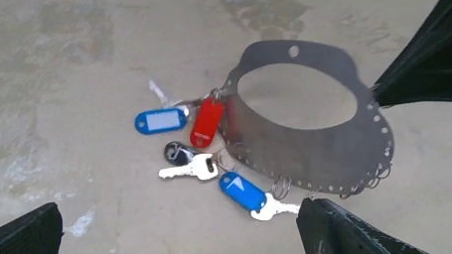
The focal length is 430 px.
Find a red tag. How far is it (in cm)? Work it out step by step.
Location: (206, 126)
Edge pixels: (198, 147), (214, 100)
Size in the image = √((214 − 198)² + (147 − 100)²) = 50 px
Physical size ≈ 4.7 cm
Distance from the camera = focal length × physical size / size in the image = 430 × 4.7 / 50 = 40.4 cm
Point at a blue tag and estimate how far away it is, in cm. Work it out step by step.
Location: (249, 196)
Edge pixels: (222, 178), (263, 206)
Size in the image = √((263 − 222)² + (206 − 178)²) = 50 px
Physical size ≈ 4.4 cm
Distance from the camera = focal length × physical size / size in the image = 430 × 4.4 / 50 = 37.8 cm
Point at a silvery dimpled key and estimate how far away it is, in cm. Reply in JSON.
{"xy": [200, 169], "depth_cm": 39.3}
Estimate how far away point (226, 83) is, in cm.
43.5
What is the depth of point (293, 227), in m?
0.386
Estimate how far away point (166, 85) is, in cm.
42.6
